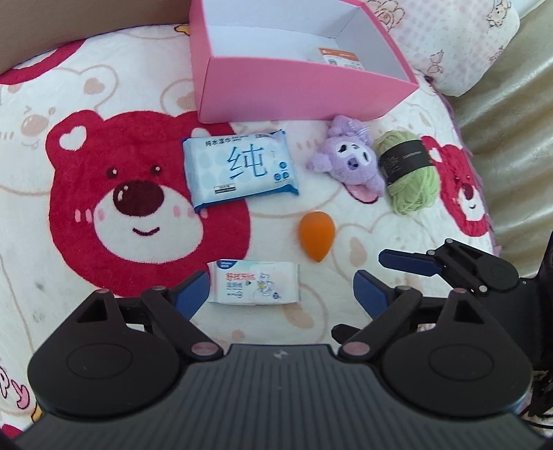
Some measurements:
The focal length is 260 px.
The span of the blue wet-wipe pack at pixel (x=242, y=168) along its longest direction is 11.9 cm.
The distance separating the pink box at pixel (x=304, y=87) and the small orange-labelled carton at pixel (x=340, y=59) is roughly 16.4 cm.
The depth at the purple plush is 31.0 cm.
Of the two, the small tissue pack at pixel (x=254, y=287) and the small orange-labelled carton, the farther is the small orange-labelled carton.
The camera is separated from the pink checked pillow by 41.2 cm.
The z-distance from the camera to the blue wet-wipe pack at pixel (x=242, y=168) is 27.2 cm.
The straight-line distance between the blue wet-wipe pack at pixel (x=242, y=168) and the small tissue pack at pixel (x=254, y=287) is 12.4 cm.
